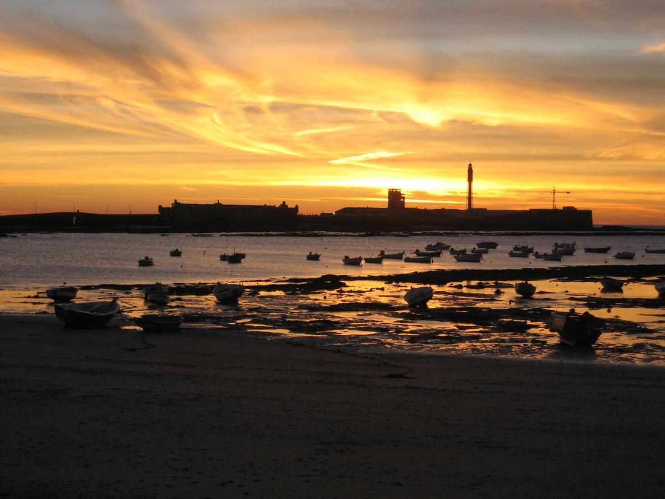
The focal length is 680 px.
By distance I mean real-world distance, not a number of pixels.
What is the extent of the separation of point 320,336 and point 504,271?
125 ft

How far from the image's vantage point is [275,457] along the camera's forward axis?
33.3 ft

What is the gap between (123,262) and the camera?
72000 mm

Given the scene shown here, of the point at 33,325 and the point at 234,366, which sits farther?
the point at 33,325

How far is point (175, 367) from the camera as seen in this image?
1708cm

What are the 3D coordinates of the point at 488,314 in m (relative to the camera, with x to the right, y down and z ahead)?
(6.77, 2.83, 29.56)

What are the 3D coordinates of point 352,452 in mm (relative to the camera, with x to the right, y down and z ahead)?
(302, 3113, 10461)

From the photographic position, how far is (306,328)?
25.2 meters

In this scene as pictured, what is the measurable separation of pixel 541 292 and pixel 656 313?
10.5 m

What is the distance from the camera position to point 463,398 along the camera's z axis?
14117 mm

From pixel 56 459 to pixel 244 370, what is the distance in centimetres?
730

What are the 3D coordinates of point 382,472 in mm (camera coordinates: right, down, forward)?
(700, 3149, 9609)

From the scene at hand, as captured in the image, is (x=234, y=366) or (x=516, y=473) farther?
(x=234, y=366)

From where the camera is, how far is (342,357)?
19078 mm

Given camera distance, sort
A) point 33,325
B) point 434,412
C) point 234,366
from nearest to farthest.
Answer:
point 434,412 < point 234,366 < point 33,325

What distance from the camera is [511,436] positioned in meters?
11.4

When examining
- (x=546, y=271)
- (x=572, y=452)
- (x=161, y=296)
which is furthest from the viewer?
(x=546, y=271)

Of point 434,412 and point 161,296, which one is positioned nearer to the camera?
point 434,412

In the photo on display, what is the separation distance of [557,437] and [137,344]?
531 inches

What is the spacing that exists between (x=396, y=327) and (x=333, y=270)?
37865mm

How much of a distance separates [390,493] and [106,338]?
1534 centimetres

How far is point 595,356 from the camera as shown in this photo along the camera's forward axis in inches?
782

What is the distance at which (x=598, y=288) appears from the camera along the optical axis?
145 feet
